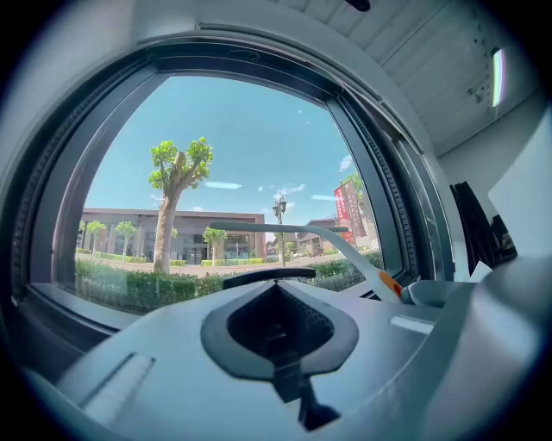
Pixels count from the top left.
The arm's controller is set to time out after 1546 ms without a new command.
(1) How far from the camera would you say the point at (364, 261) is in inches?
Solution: That's 3.6 inches.
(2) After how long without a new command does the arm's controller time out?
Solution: It times out after 1546 ms.
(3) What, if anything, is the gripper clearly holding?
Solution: Nothing that can be clearly made out
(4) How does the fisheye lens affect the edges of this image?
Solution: The view is strongly curved, with the corners darkened to black.
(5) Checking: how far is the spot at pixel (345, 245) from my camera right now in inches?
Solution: 4.3 inches from the camera.
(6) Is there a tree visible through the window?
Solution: Yes, there is.
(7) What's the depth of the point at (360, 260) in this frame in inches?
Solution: Approximately 3.7 inches.
